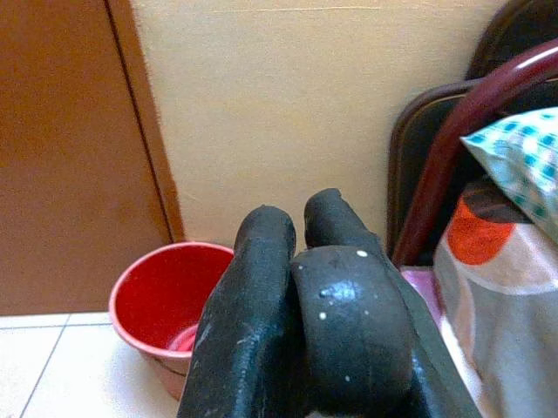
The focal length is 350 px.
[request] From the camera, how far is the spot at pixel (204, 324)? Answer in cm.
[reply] About 6.3 centimetres
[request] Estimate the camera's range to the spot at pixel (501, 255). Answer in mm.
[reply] About 453 millimetres
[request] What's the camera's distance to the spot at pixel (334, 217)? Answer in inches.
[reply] About 3.6 inches
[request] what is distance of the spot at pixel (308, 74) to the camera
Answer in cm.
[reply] About 57.2 centimetres
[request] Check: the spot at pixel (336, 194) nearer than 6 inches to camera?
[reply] Yes
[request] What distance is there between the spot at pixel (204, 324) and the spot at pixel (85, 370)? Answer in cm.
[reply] About 98.2 centimetres
